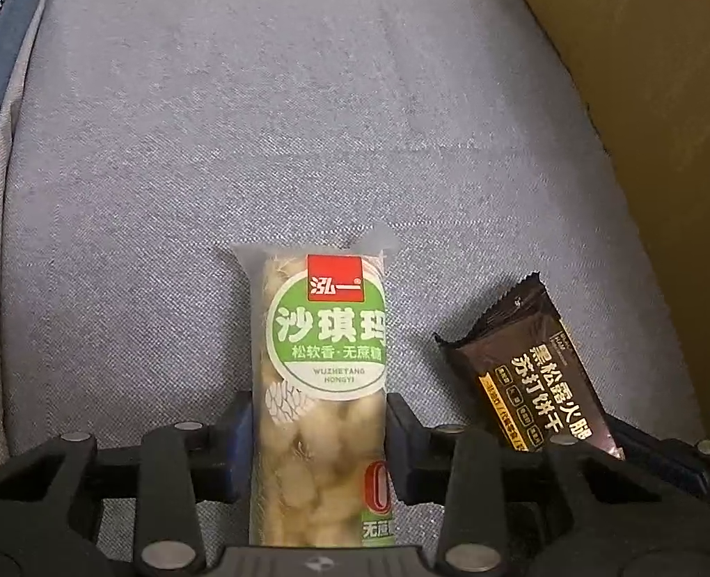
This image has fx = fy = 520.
| more distant of the surface at column 58, row 381 / the surface at column 481, row 307 | The surface at column 481, row 307. |
| distance between the surface at column 58, row 381 and the surface at column 67, row 146 | 4.0in. |
| the surface at column 586, row 115 camera range | 9.4in. |
